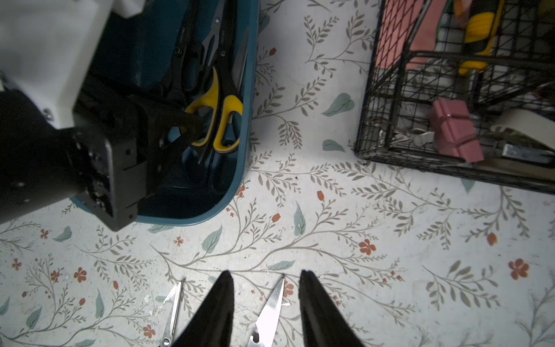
What's the camera's distance to the surface at (140, 153) in millimeters?
=> 119 millimeters
Does the gap between the lens and the floral tabletop at pixel (390, 225) exceed 300 millimeters?
=> No
Estimate how far from the lens the surface at (86, 314) is. Measure in millimeters.
=> 232 millimeters
Need depth of the surface at (249, 90) from the camera. Measure in millimeters.
=> 143 millimeters
How far does the camera sit from the surface at (464, 71) in millimeters?
=> 170 millimeters
